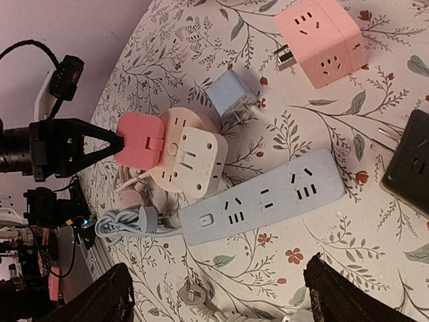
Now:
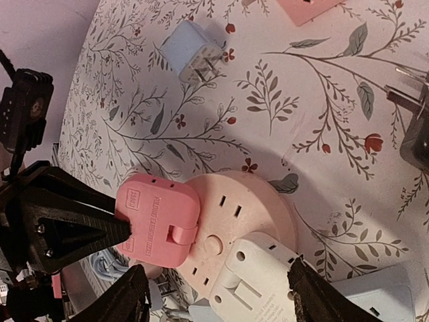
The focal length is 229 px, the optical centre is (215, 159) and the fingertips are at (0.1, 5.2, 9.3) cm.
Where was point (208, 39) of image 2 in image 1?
[247, 89]
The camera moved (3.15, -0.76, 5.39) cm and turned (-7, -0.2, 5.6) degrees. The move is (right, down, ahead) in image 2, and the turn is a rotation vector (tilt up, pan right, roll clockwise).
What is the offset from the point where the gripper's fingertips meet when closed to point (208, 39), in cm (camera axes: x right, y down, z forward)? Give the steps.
In image 1: (247, 89)
Lens distortion: large, but it has little effect on this depth
With the camera's turn undone = (247, 89) rotated by (7, 0.2, -5.6) degrees = (241, 54)
Shift in x = 241 - 208 = 33 px
Pixels from centre = 241 - 215 = 26 px
Depth = (focal length × move right - pixels from centre × move ahead) / shift = (229 × 3.15 - 26 × 5.39) / 33 = (721.35 - 140.14) / 33 = 581.21 / 33 = 17.6 cm
Right of the camera ≈ -0.6 cm
Down from the camera ≈ -10.1 cm
Offset = (right, down, depth) - fingertips = (-0.6, -10.1, 17.6) - (0.1, 5.2, 9.3) = (-0.7, -15.3, 8.3) cm
If I closed now, would that point be between the fingertips? no
